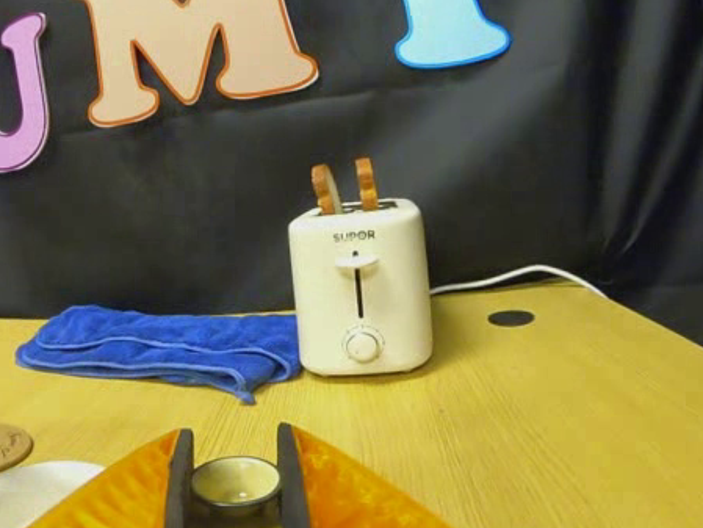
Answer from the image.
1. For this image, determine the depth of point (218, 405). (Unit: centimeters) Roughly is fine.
It's 41 centimeters away.
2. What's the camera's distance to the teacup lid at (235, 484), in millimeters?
126 millimeters or so.
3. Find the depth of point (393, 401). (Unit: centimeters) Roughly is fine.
Close to 40 centimeters.
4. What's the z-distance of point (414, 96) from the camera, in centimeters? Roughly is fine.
That's 69 centimeters.
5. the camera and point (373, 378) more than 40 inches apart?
No.
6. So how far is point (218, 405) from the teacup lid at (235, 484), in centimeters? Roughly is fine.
About 31 centimeters, straight-line.
